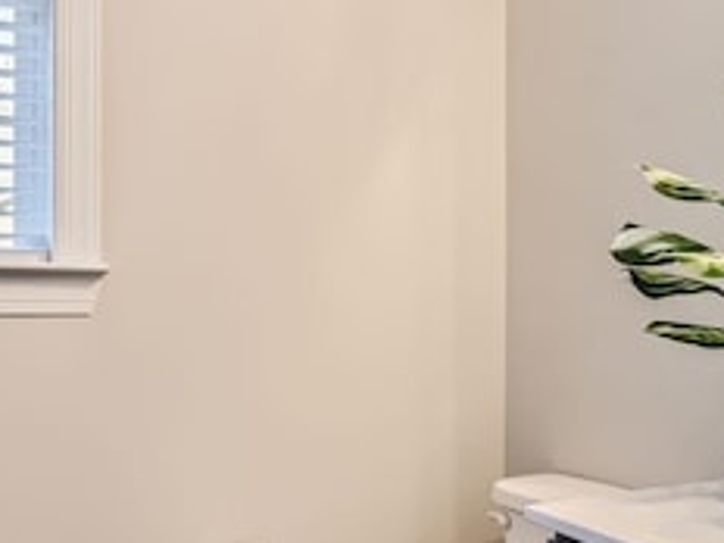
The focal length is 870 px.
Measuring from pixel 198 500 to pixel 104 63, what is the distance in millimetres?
901

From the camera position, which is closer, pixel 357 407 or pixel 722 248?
pixel 722 248

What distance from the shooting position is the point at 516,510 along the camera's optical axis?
5.75 feet

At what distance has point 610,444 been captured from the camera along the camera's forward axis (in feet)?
5.94

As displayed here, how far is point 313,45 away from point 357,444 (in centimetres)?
90

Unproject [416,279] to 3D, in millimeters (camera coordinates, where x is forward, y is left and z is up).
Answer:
(2071, -133, -24)

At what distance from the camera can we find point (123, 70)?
1759mm

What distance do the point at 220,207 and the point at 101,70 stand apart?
0.35 meters

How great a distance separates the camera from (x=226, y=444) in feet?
6.02

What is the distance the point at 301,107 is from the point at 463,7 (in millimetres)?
522

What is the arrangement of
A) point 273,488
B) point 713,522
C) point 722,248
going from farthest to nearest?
1. point 273,488
2. point 722,248
3. point 713,522

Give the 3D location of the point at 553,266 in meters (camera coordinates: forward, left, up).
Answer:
(2.01, -0.45, 0.01)

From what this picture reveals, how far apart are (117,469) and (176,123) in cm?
71

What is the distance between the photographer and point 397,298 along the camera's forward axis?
2.05m

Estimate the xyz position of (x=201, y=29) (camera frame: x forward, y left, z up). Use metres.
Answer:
(1.84, 0.33, 0.49)

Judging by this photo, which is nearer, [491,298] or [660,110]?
[660,110]

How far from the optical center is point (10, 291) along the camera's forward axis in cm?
165

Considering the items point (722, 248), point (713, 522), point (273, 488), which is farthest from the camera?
point (273, 488)

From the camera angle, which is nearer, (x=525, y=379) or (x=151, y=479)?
(x=151, y=479)

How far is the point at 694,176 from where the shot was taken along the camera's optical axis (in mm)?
1646

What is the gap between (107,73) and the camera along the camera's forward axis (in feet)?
5.73

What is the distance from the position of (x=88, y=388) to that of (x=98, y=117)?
53cm

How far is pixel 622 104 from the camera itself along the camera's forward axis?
1822 millimetres
